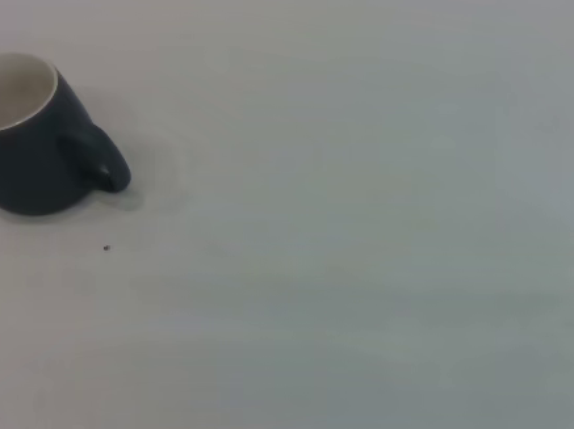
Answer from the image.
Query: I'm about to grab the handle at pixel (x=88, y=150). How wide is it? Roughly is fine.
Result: 3 cm
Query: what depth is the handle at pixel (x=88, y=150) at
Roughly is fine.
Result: 55 cm
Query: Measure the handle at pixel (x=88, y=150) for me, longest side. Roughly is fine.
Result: 5 cm
